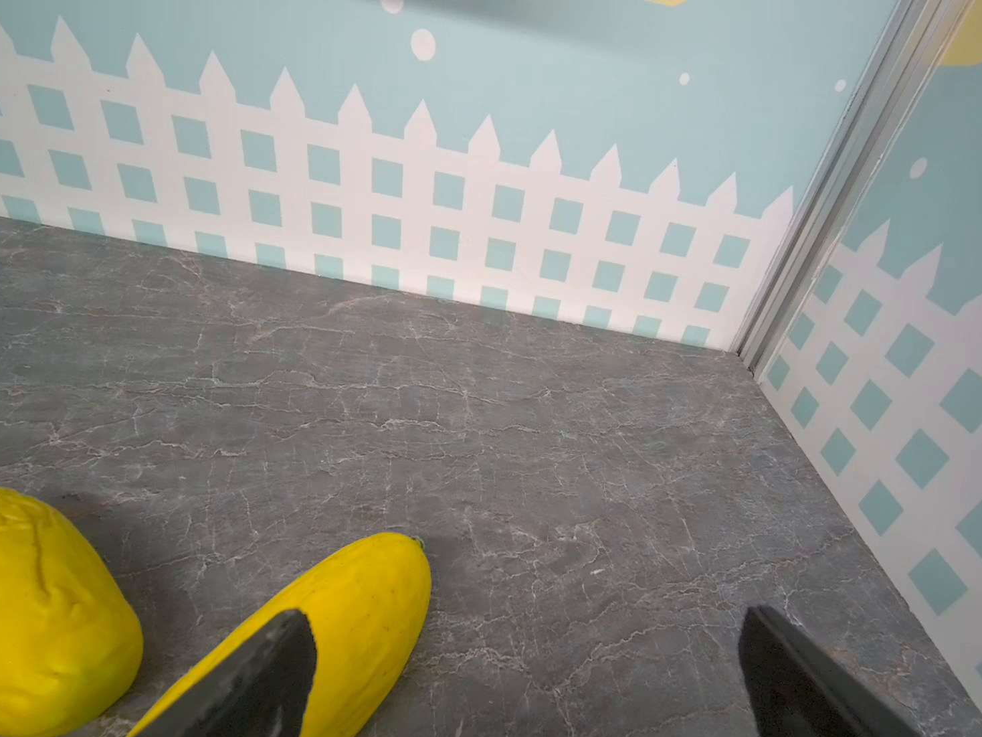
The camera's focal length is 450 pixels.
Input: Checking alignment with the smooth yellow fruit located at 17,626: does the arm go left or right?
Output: Left for the smooth yellow fruit located at 17,626.
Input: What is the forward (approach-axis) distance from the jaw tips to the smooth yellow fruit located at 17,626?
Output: 34 millimetres or so.
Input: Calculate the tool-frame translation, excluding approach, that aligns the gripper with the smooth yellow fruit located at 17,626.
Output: The gripper should go 158 millimetres to the left and 39 millimetres down.
